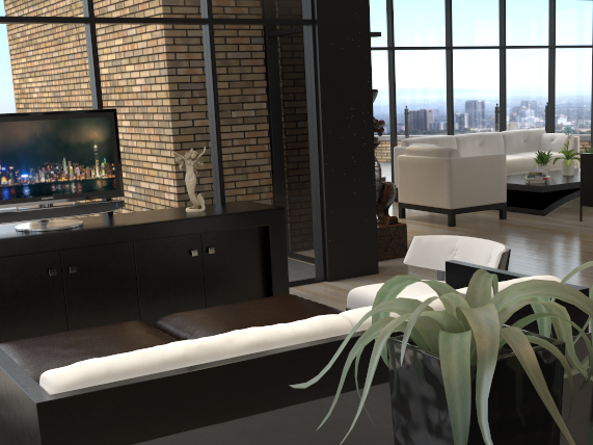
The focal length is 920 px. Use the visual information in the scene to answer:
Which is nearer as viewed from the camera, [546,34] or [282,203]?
[282,203]

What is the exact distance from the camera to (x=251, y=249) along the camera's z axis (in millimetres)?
6342

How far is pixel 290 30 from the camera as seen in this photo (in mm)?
7119

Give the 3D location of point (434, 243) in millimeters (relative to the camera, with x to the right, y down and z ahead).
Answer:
(793, 122, 5224)

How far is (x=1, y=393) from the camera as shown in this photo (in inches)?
110

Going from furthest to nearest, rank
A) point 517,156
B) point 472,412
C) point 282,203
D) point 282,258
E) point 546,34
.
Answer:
point 546,34
point 517,156
point 282,203
point 282,258
point 472,412

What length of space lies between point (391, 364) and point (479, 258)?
13.2ft

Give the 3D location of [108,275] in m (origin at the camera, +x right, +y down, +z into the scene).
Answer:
(-1.18, 0.33, 5.87)

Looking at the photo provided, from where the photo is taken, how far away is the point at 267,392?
8.94ft

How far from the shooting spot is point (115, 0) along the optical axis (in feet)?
21.2

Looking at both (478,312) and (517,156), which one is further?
(517,156)

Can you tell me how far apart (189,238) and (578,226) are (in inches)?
201

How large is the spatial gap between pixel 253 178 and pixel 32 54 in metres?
1.81

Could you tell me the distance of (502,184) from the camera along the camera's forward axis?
10.3m

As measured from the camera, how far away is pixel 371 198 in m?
7.51

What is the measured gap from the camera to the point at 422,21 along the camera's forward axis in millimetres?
12549

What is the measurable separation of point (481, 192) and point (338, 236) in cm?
328

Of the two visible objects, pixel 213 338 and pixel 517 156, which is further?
pixel 517 156

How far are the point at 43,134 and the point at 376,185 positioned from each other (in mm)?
3317

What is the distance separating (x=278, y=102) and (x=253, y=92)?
22 cm

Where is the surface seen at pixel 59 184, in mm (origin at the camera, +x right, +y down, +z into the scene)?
(-1475, -231, 5884)

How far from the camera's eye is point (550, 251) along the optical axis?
27.1 ft

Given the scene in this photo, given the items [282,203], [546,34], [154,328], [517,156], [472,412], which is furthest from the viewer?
[546,34]
